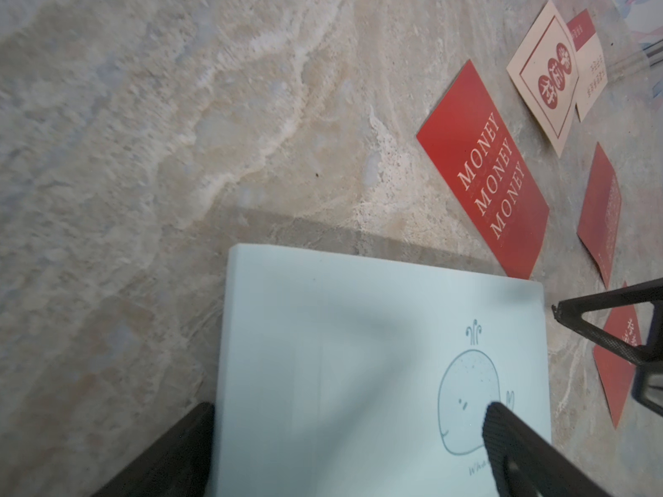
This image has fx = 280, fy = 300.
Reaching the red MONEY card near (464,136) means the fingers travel 7.7 centimeters right, 6.9 centimeters up and 14.1 centimeters forward.
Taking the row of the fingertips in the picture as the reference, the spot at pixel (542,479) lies below it.
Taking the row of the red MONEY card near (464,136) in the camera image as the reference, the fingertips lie below it.
